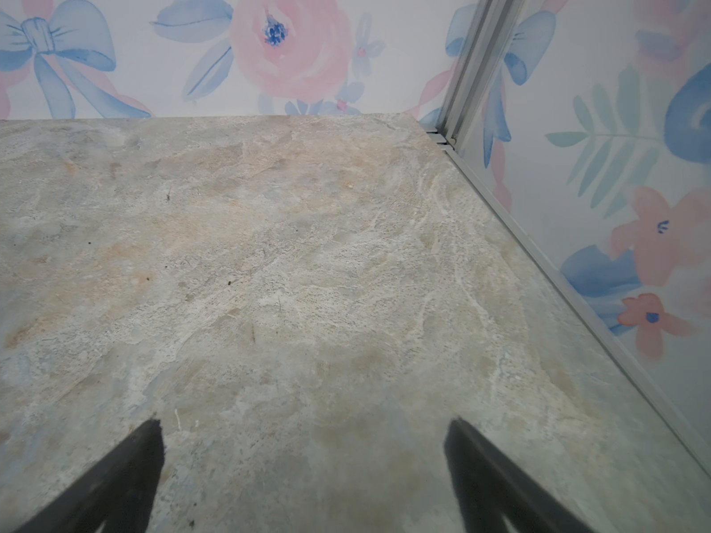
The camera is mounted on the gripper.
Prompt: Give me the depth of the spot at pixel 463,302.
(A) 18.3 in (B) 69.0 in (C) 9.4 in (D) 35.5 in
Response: (C)

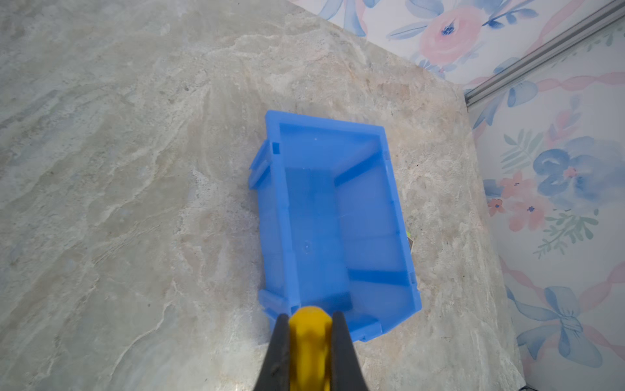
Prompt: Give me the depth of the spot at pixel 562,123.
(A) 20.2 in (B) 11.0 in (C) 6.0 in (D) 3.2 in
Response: (A)

